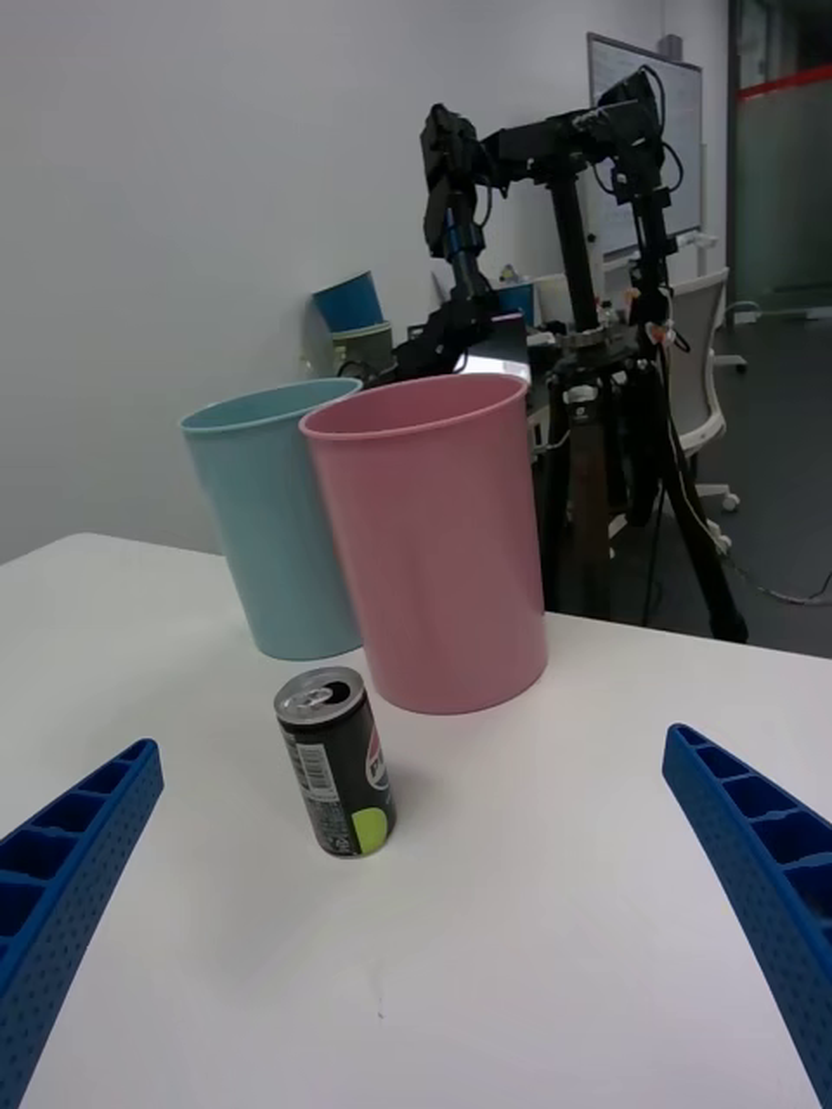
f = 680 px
**Along whichever side is longest, how long is the can?**
11 cm

**How much jaw opening does the can require?**
5 cm

**Nearer to camera: the can, or the light blue bin at pixel (262, 512)?**
The can

**I want to know how far the can at pixel (338, 763) is from the pink bin at pixel (435, 536).**
16 cm

